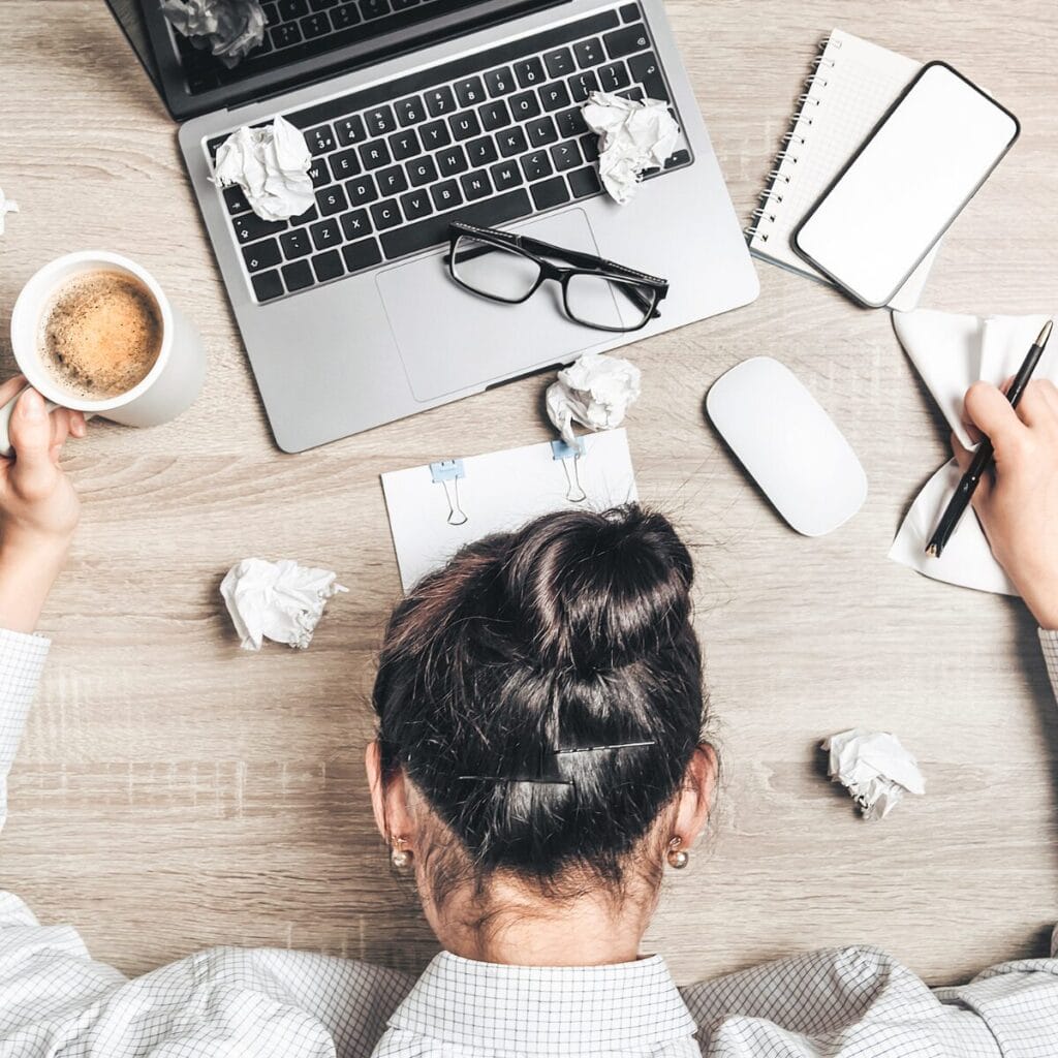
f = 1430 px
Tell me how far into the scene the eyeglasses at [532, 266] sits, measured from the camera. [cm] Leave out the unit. 82.3
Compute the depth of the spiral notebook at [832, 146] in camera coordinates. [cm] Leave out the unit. 84.4
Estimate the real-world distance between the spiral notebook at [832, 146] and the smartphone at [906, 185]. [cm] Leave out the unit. 4.9
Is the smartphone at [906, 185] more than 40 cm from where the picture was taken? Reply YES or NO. YES
